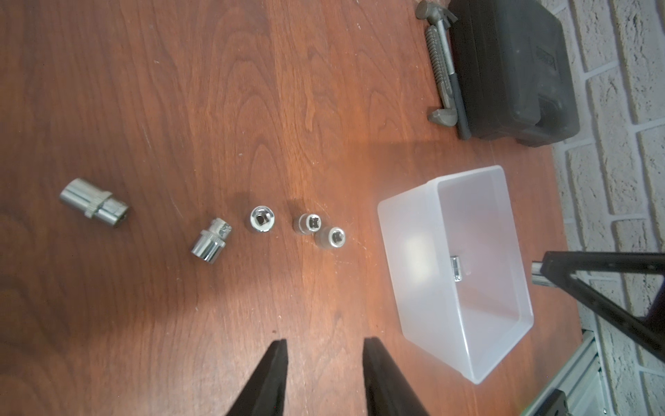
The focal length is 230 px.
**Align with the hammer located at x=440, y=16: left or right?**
right

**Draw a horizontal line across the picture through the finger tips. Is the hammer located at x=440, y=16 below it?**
no

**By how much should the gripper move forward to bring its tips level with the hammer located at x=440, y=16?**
~0.315 m

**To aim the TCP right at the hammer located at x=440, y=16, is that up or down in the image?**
up

